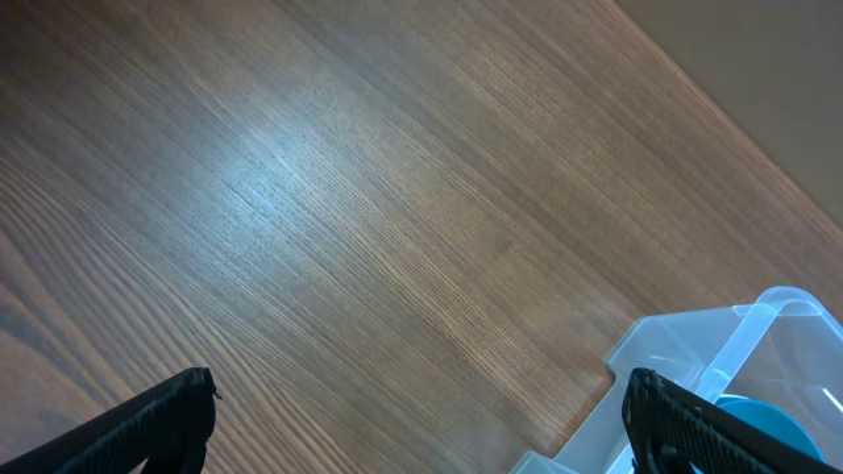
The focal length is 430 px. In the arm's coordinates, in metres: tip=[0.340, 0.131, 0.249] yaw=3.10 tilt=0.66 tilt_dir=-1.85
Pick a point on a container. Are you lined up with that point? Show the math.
Container: pixel (773, 366)
Where the gripper would land, going straight down: (361, 336)
Gap right in the picture ≈ 0.313 m
Gap up in the picture ≈ -0.019 m
Picture right, in the arm's axes = (cos(yaw), sin(yaw)) = (cos(3.10), sin(3.10)) = (-0.999, 0.042)
Picture up, in the arm's axes = (-sin(yaw), cos(yaw)) = (-0.042, -0.999)
Move = gap right × picture right + gap up × picture up = 0.313 × (-0.999, 0.042) + (-0.019) × (-0.042, -0.999) = (-0.312, 0.032) m
Target = tip + move = (0.340, 0.131) + (-0.312, 0.032) = (0.028, 0.163) m
Distance to move = √((-0.312)² + 0.032²) = 0.314 m
Lined up (within 0.02 m)? 0.314 ≥ 0.02, so no
